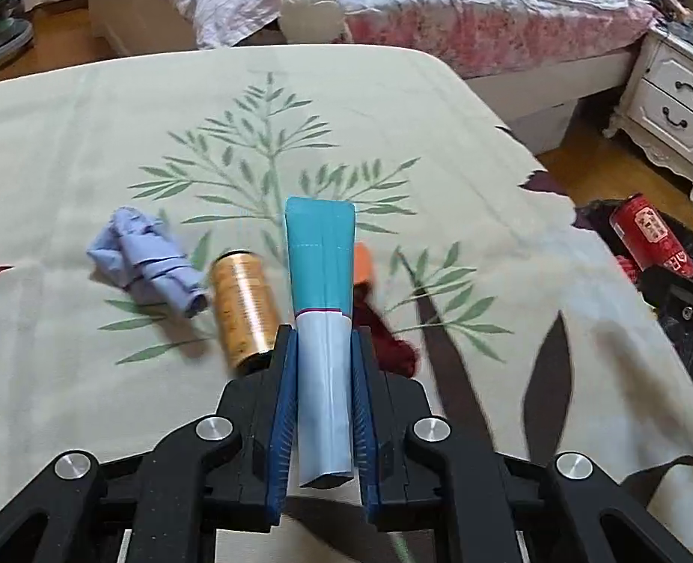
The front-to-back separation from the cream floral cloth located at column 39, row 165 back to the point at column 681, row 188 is 1.36 m.
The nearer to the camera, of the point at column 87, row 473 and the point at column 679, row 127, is the point at column 87, row 473.
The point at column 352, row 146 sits 0.29 m from the camera.
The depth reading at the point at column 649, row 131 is 1.56 m.
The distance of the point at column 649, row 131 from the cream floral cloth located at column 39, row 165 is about 2.05 m.
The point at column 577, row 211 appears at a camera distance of 0.29 m.
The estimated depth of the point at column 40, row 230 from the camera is 0.21 m.
